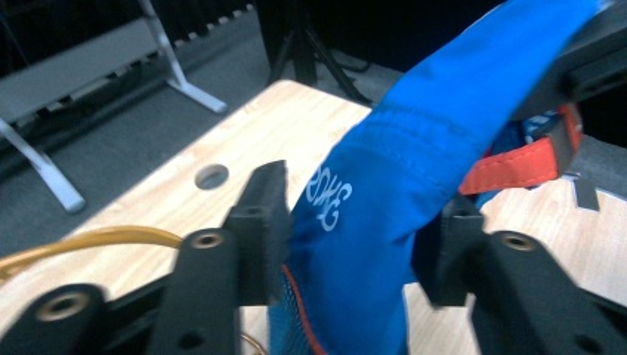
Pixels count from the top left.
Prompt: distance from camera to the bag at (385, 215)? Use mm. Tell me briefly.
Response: The bag at (385, 215) has a depth from the camera of 84 millimeters.

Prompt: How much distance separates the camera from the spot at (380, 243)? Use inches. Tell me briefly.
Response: Relative to the camera, the spot at (380, 243) sits at a depth of 3.3 inches.

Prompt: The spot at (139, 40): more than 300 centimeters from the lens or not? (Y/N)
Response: N.

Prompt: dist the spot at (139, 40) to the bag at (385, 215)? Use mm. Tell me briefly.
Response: The Euclidean distance from the spot at (139, 40) to the bag at (385, 215) measures 1806 millimeters.

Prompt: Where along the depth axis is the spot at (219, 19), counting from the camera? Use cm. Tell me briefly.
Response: Measured from the camera, the spot at (219, 19) is 226.4 centimeters away.

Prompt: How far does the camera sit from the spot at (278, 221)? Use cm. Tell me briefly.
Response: Along the camera's viewing axis, the spot at (278, 221) is 8.4 centimeters out.

